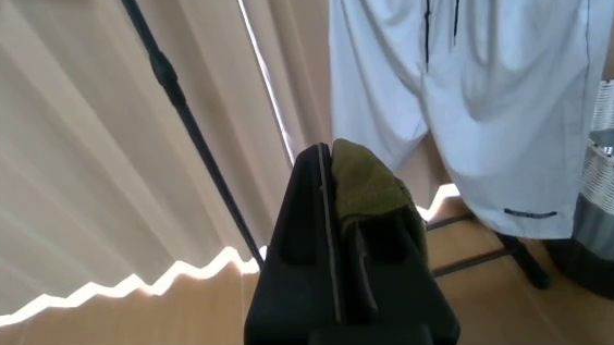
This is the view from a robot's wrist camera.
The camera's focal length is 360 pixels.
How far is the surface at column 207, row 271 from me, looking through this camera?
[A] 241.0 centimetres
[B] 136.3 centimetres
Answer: [B]
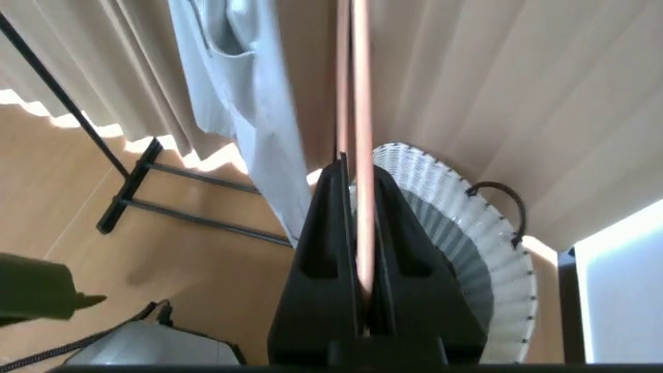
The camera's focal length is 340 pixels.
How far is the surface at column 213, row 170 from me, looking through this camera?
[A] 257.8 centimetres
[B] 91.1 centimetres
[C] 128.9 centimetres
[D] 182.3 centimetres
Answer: [C]
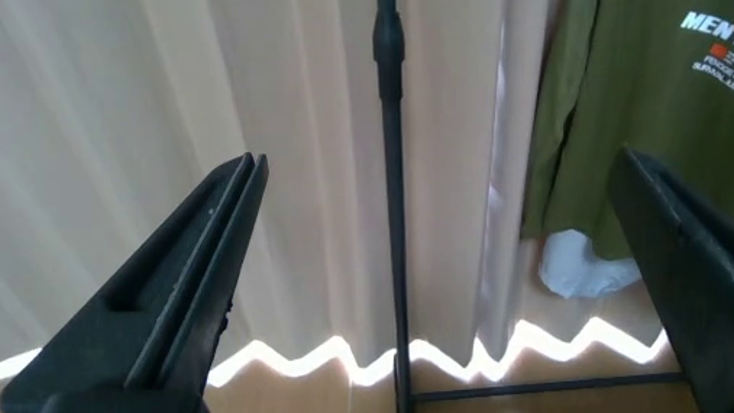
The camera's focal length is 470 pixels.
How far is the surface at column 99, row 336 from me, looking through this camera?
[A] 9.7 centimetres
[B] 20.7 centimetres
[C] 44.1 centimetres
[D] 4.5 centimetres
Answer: [A]
